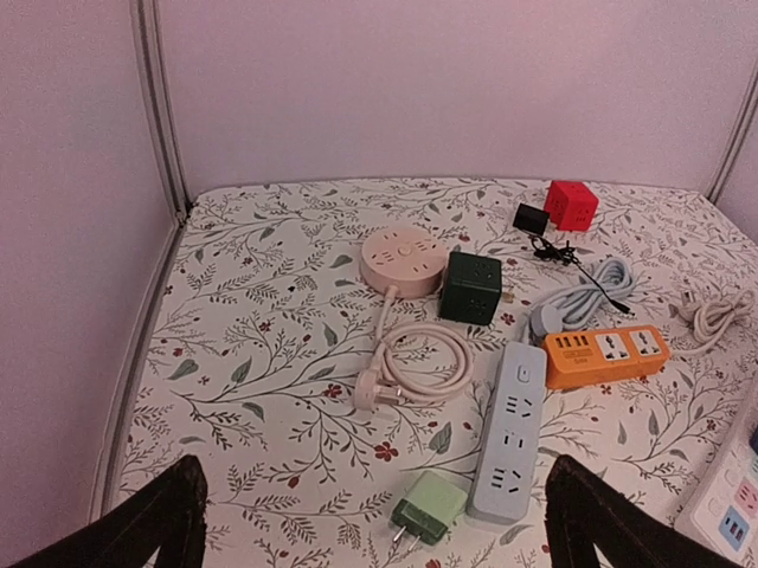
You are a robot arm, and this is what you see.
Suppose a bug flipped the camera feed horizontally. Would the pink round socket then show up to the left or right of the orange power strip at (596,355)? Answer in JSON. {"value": "right"}
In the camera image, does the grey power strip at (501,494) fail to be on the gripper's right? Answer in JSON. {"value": "no"}
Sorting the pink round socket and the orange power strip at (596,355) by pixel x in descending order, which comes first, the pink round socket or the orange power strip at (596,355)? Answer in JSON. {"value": "the orange power strip"}
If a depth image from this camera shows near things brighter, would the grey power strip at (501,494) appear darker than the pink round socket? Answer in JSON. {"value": "no"}
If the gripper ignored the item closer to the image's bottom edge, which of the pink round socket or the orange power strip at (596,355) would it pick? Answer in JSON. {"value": "the pink round socket"}
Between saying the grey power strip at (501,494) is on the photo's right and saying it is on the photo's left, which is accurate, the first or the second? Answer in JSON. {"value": "the first"}
